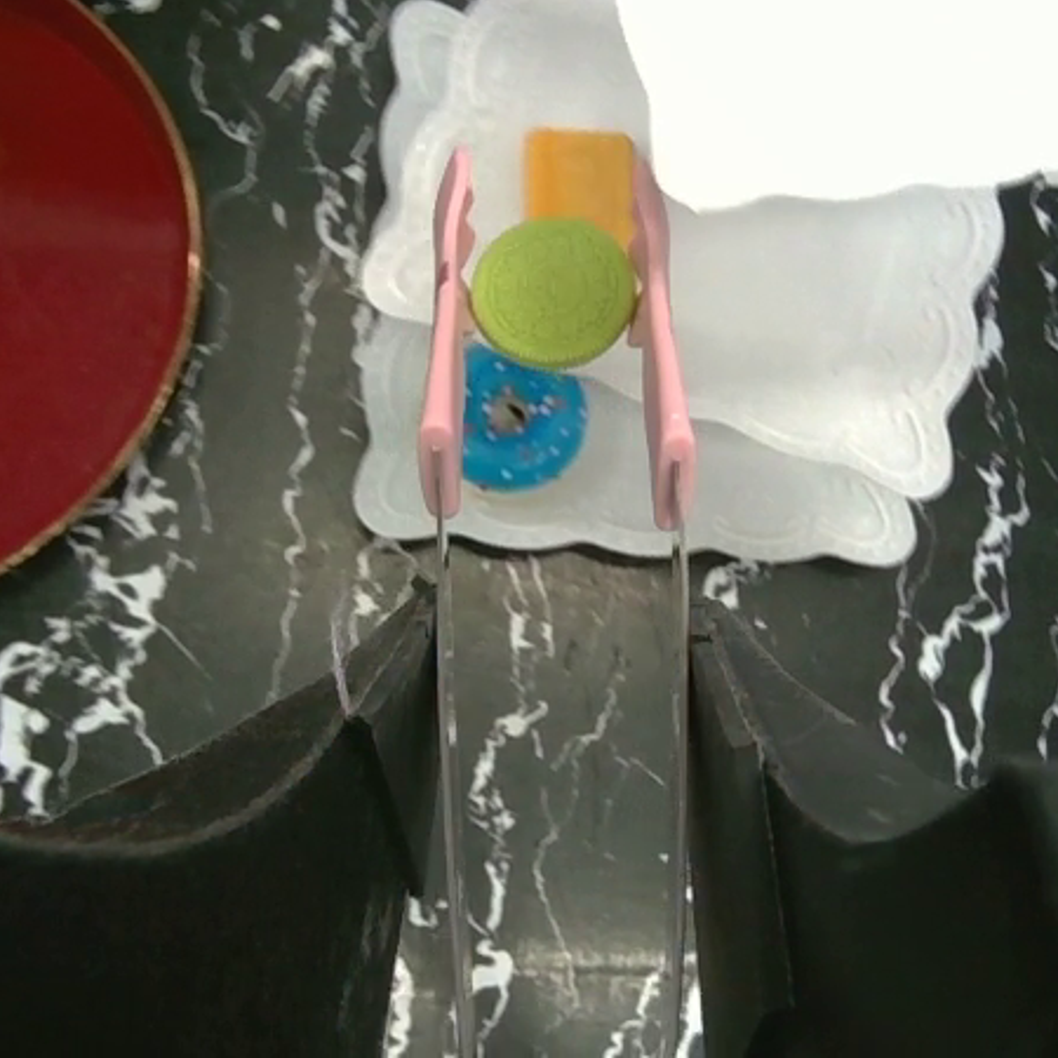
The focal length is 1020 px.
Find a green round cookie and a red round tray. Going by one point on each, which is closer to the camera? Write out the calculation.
Green round cookie: pixel (553, 271), depth ≈ 15.4 cm
Red round tray: pixel (22, 358), depth ≈ 41.4 cm
Comparison: 15.4 < 41.4
Closer to the camera: green round cookie
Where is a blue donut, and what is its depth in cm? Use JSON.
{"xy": [520, 405], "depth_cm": 43.9}
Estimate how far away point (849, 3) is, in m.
0.217
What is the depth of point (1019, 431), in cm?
50.8
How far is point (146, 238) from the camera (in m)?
0.433
